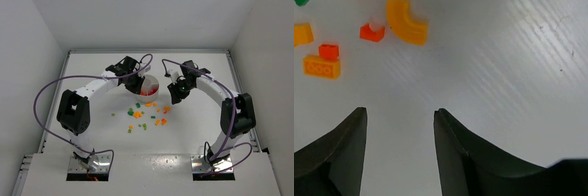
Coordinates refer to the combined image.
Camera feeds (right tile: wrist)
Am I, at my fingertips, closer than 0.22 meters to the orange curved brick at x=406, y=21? yes
